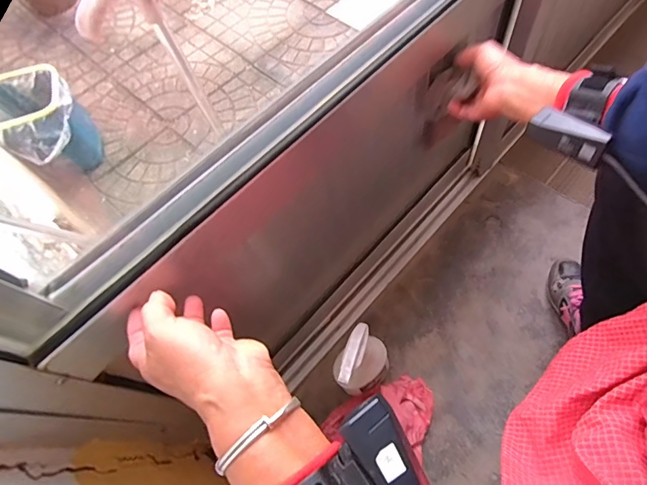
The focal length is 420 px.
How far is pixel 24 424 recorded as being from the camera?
1.164ft

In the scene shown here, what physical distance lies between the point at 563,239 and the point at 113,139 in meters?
1.439

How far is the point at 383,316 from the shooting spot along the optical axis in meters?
0.792

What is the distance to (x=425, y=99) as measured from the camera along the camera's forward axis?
1.844 ft

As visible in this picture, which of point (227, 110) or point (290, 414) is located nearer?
point (290, 414)

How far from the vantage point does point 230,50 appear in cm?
166.1

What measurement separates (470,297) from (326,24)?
132.5 cm

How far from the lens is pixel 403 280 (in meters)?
0.821

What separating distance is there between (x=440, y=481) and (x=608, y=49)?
1.199 metres

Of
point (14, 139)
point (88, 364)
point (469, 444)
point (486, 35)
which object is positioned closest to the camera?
point (88, 364)

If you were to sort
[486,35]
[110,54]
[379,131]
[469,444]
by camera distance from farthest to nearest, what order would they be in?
[110,54], [379,131], [469,444], [486,35]

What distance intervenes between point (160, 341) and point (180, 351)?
17 mm

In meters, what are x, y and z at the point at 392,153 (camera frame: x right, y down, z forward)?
(0.133, -0.169, 0.780)

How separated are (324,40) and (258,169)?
55.07 inches

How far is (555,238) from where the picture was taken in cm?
79.8

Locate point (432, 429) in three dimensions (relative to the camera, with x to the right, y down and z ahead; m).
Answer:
(0.186, 0.315, 0.688)

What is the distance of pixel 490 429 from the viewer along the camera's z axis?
674 millimetres

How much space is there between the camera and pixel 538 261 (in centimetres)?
79.4

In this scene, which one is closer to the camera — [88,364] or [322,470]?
[322,470]

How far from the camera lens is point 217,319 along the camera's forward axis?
14.84 inches

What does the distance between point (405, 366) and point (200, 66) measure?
1.368 m

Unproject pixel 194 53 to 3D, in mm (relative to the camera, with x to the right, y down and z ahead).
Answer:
(-487, -725, 1655)

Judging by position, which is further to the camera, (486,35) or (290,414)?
(486,35)
